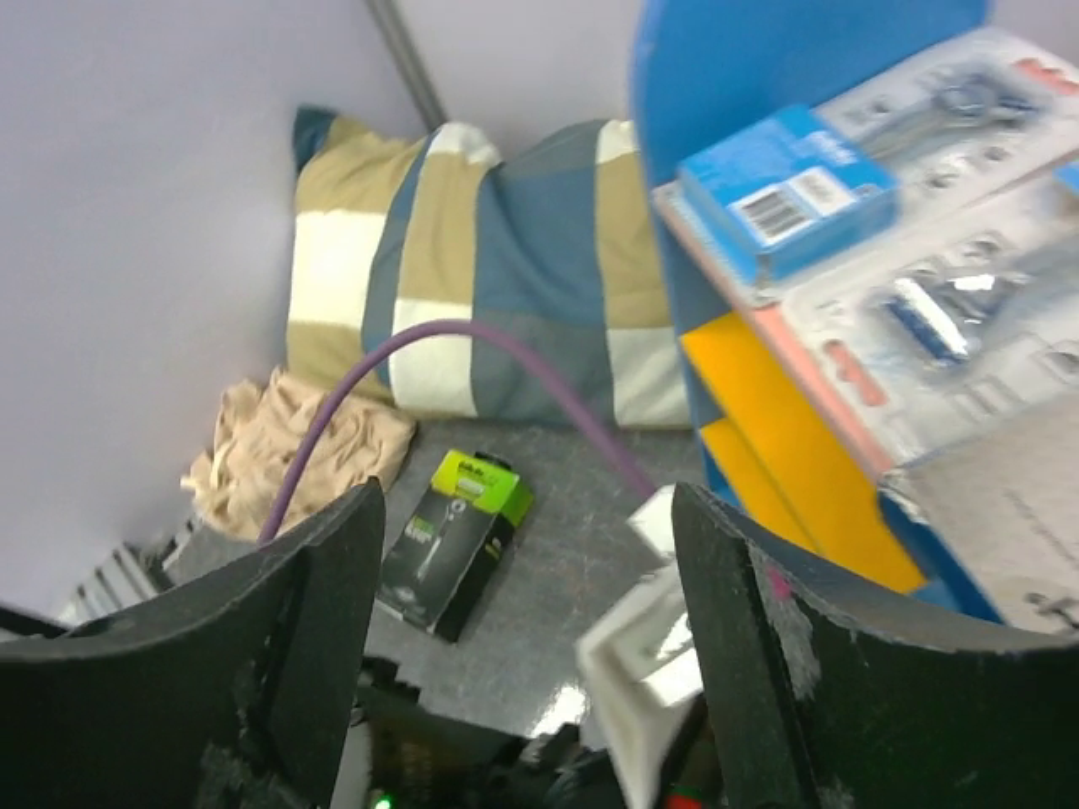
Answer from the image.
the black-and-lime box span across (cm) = 10.8
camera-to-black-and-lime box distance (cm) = 68.6
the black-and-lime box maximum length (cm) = 18.8
